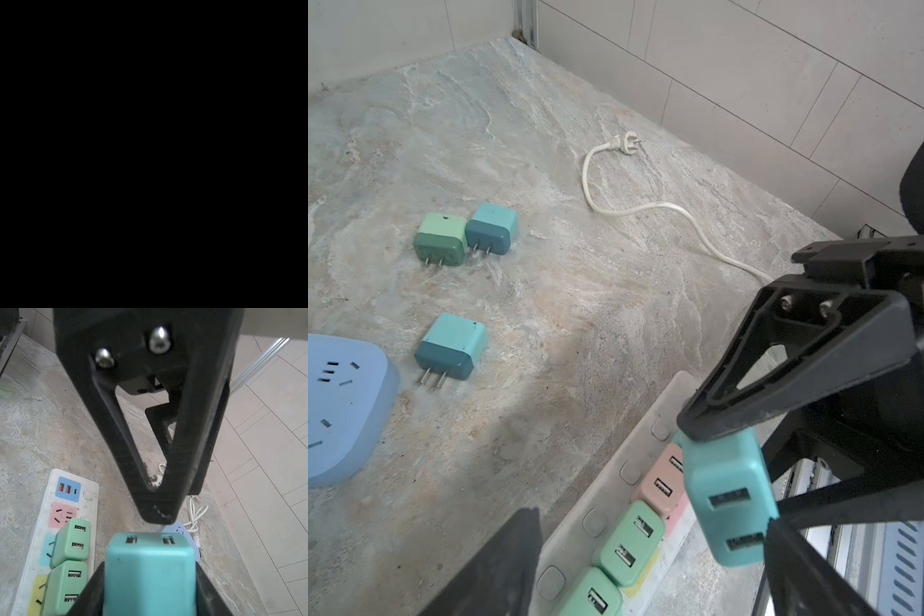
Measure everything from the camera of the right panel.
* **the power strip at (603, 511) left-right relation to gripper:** Left.
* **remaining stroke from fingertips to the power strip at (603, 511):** 10.8 centimetres.
